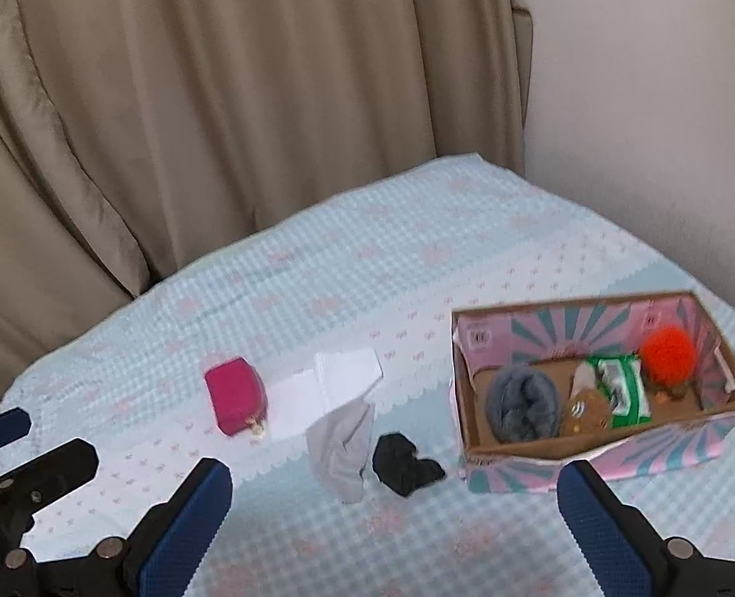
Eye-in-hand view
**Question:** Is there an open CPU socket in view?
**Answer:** No

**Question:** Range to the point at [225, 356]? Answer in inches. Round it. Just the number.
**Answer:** 23

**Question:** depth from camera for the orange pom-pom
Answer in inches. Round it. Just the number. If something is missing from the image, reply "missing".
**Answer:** 13

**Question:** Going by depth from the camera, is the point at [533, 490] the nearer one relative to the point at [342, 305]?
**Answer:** Yes

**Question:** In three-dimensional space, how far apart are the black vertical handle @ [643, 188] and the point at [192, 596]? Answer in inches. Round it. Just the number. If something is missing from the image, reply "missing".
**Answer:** missing

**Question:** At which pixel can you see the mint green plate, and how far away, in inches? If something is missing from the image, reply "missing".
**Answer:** missing

